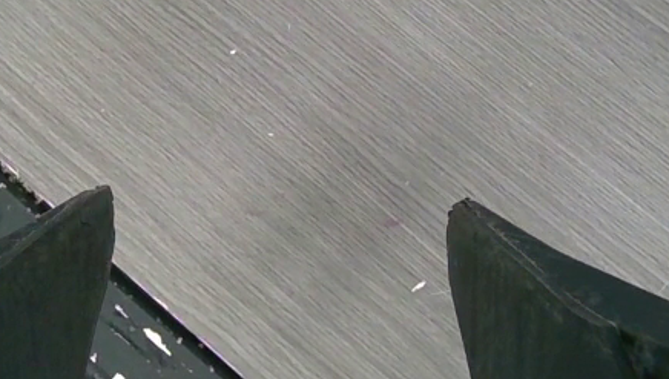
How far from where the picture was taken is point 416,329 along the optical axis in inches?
14.04

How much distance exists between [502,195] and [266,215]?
12.5cm

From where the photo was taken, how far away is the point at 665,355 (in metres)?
0.069

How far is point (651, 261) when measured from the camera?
360mm

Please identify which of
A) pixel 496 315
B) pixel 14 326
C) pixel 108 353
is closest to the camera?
pixel 14 326

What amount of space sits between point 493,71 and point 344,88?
0.080 metres

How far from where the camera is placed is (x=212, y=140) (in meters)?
0.354

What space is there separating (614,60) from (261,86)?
0.189m

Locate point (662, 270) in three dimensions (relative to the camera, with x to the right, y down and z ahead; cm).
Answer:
(16.9, 4.1, 36.0)

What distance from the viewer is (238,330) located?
354 millimetres

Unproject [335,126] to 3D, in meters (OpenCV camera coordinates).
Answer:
(0.000, -0.034, 0.356)

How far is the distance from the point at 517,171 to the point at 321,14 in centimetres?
13.4

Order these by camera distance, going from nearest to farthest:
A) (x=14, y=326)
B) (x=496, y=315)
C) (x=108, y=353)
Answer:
(x=14, y=326), (x=496, y=315), (x=108, y=353)

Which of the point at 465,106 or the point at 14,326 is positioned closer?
the point at 14,326

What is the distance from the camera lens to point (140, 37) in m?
0.353

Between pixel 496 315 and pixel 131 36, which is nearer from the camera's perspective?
pixel 496 315

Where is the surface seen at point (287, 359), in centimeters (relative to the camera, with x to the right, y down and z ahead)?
(-2.5, 8.8, 35.5)

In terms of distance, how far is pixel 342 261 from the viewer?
35.6cm

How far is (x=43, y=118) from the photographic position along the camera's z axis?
1.153 ft

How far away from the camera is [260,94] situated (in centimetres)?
35.5

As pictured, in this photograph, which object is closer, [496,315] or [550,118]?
[496,315]

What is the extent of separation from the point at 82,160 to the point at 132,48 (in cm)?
6.7

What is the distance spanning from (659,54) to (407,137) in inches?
5.56
